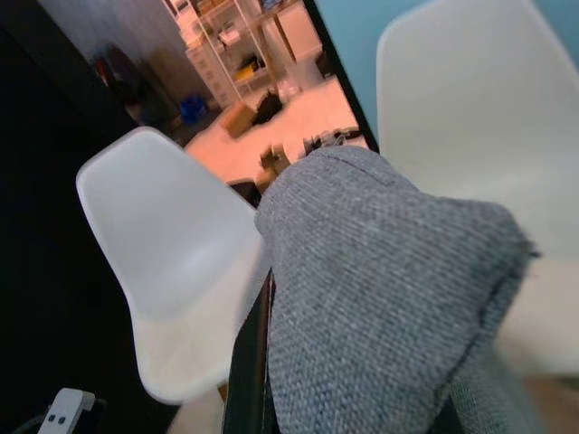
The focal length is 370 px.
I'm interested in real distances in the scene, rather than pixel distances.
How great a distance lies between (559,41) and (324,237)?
705 mm

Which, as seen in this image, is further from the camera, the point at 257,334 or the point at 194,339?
the point at 194,339

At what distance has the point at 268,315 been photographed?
6.8cm

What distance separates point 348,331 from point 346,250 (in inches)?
0.51

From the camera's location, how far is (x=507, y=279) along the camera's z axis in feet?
0.203

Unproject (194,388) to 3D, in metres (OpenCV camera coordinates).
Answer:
(-0.187, 0.346, 0.720)

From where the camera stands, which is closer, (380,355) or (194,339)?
(380,355)

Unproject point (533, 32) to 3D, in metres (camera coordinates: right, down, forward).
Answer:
(0.378, -0.280, 0.568)

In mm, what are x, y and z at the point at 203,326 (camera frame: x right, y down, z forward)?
(-201, 265, 849)

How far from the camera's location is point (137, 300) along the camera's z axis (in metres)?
0.919

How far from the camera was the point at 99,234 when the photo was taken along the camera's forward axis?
35.76 inches

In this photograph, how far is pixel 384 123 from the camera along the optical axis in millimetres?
702

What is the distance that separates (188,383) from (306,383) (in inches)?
30.77

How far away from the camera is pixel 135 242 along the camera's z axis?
92.7 centimetres

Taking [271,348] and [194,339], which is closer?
[271,348]

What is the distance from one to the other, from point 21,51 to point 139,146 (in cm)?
43.2

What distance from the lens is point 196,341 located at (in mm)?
823

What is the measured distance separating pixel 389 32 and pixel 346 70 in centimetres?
10.2

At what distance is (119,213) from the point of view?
0.917 m

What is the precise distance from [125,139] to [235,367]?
3.112ft

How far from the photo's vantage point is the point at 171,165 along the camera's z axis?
905 mm
